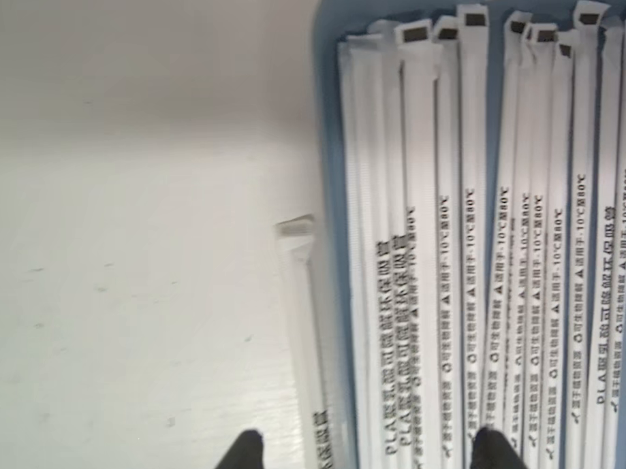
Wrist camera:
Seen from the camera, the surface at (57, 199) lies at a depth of 19.6 cm.
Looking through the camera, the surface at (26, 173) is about 19.4 cm away.
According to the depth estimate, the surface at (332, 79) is 19.1 cm from the camera.
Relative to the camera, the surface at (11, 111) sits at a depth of 19.0 cm.
